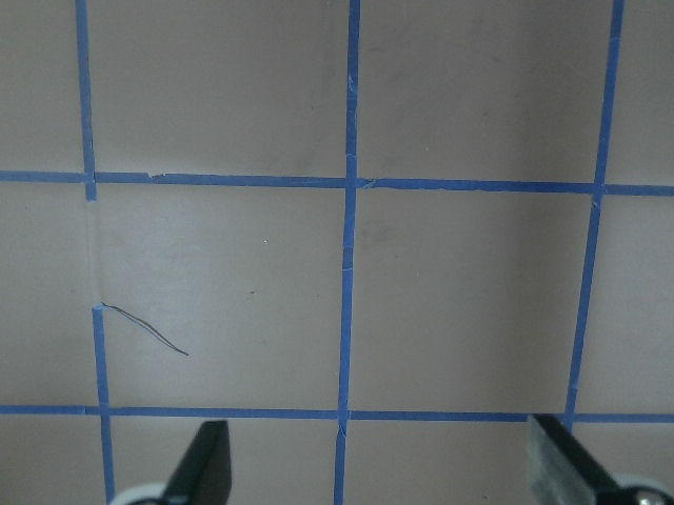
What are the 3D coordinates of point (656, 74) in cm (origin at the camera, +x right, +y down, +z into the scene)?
(29.3, -16.5, 44.9)

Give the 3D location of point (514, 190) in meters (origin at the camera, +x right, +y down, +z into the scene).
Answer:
(0.168, -0.059, 0.469)

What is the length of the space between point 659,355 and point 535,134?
26.5 centimetres

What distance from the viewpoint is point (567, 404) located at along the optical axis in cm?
51.2

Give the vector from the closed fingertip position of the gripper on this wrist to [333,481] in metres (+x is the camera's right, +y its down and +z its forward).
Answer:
(-0.018, 0.188, 0.365)

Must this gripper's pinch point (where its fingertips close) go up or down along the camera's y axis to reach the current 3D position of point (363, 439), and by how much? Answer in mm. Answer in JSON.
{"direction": "down", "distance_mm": 139}

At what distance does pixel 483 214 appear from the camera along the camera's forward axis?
1.551 ft

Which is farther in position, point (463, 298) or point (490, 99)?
point (463, 298)

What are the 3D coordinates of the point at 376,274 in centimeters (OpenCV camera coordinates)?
(3.7, 2.1, 48.3)

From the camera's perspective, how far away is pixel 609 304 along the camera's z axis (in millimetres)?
492

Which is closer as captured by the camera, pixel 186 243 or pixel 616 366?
pixel 186 243

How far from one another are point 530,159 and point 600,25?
0.13 m

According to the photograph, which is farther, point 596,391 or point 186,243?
point 596,391

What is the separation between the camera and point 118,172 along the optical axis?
1.509 feet

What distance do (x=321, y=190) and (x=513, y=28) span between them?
22.6 cm

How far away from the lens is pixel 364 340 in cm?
49.6

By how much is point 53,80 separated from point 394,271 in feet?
1.19

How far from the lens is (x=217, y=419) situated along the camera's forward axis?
1.675 feet

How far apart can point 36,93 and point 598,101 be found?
1.699 ft

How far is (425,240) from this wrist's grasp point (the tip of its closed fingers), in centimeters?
33.2

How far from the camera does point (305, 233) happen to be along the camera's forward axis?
0.47 metres

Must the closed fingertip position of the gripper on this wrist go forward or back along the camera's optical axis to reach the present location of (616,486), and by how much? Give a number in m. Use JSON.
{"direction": "back", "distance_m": 0.050}

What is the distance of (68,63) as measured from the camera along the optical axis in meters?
0.44

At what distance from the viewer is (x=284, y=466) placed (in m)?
0.52

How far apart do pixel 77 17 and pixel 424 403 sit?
0.49 metres
